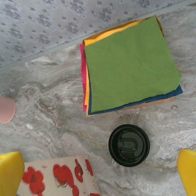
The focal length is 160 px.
> Order the surface at 155,98 and the surface at 4,50 by distance to the camera: which is closest? Use a full sentence.
Between the surface at 155,98 and the surface at 4,50, the lens is nearest to the surface at 155,98.
> What's the camera's distance to the surface at 69,182? Use a full sentence.
Relative to the camera, the surface at 69,182 sits at a depth of 28.5 centimeters.
> The surface at 192,132 or the surface at 117,54: which one is nearer the camera? Use a full sentence.
Depth-wise, of the surface at 192,132 and the surface at 117,54, the nearer is the surface at 192,132.
> Roughly how much farther back than the separate glossy black lid at 129,145 is the surface at 61,156? Use a full sentence.
With the separate glossy black lid at 129,145 set to zero depth, the surface at 61,156 sits at 8.4 centimeters.
> Would you say the surface at 92,164 lies more than 20 centimeters from where the camera is?
yes
